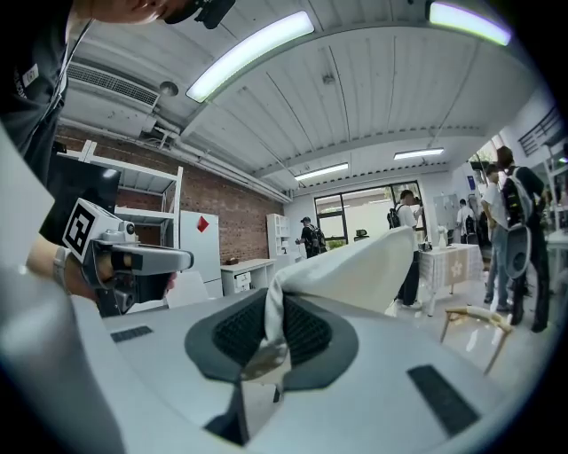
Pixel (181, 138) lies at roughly 142.3 centimetres from the camera.
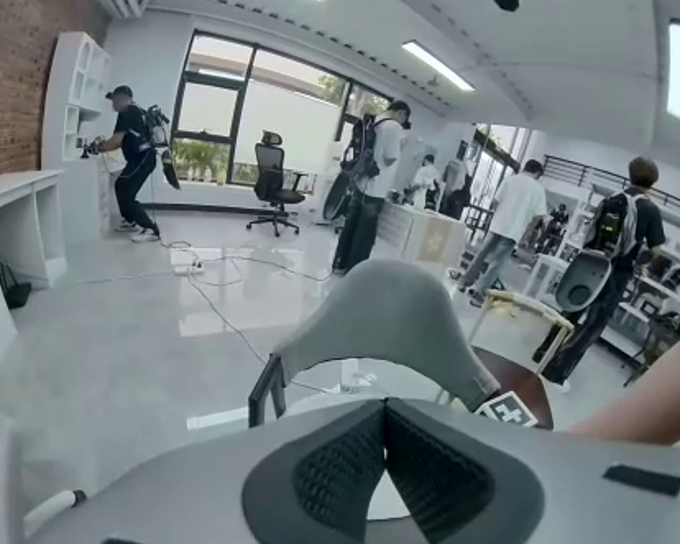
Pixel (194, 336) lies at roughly 129.4 centimetres from the camera.
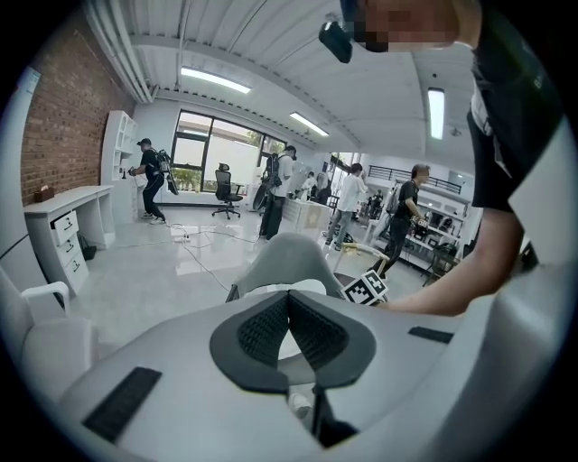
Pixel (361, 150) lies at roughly 353.6 centimetres from the camera.
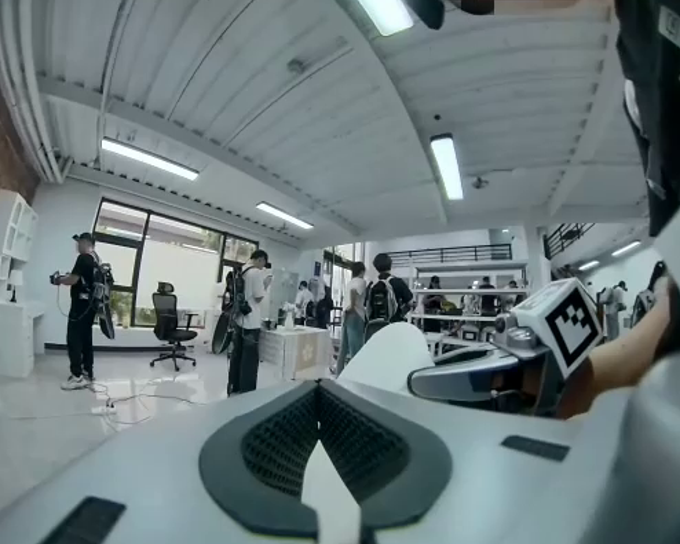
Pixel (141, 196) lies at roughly 253.3 centimetres from the camera.
